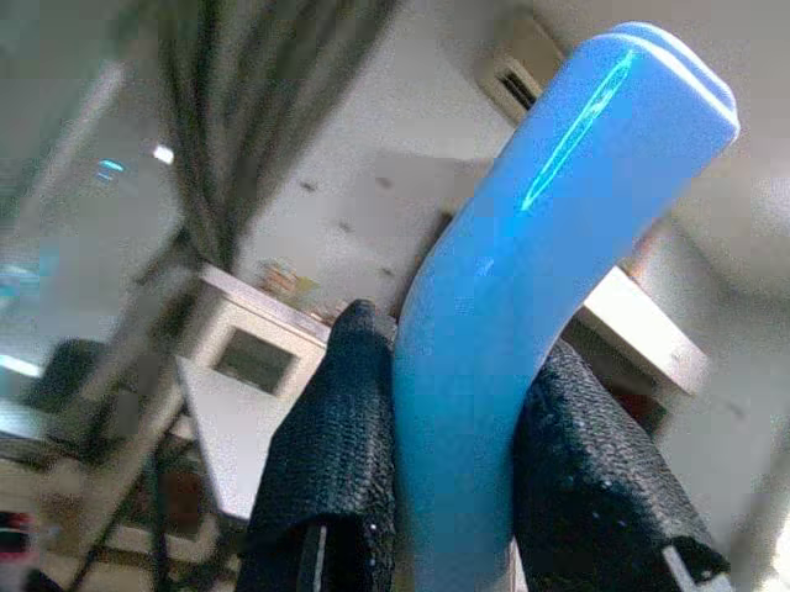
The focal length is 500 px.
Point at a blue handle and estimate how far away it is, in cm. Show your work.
Pixel: (635, 116)
Opposite edges: (406, 524), (668, 35)
Apparent size = sqrt((668 - 406)^2 + (524 - 35)^2) = 555 px
Actual size: about 7.6 cm
Depth = focal length * actual size / apparent size = 500 * 7.6 / 555 = 6.8 cm
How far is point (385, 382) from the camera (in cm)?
7.1
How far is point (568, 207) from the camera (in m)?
0.065
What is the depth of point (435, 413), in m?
0.067
